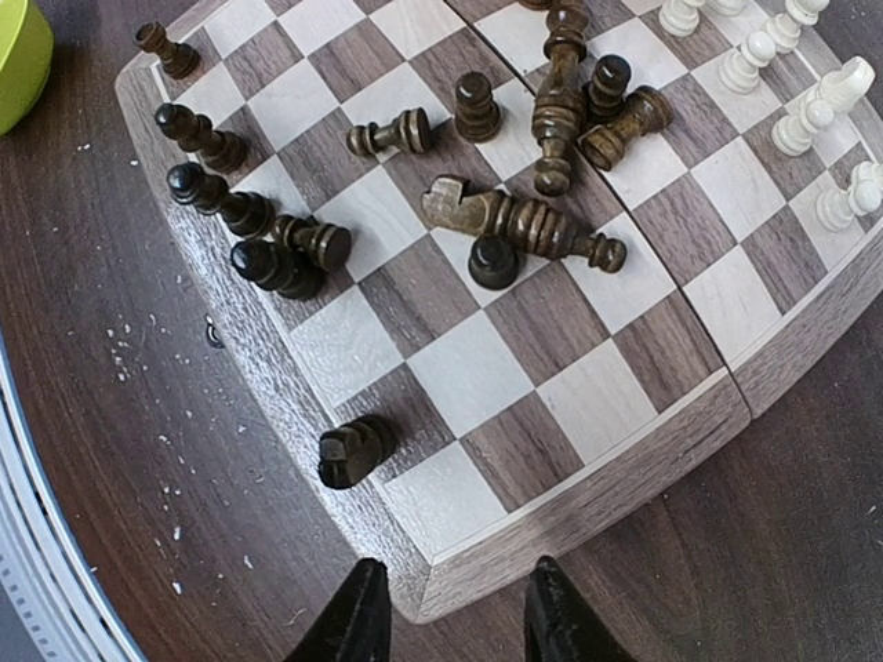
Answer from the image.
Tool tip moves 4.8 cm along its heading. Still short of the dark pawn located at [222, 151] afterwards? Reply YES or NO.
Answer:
YES
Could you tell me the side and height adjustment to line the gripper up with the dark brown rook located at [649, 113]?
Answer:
Right: 6.2 cm and up: 9.7 cm
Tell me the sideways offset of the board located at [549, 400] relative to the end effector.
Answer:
Right: 3.0 cm
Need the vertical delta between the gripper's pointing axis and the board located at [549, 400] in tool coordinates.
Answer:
Up: 0.7 cm
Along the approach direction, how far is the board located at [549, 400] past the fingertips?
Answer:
About 6.1 cm
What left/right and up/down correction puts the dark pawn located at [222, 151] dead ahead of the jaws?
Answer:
Left: 8.5 cm and up: 8.6 cm
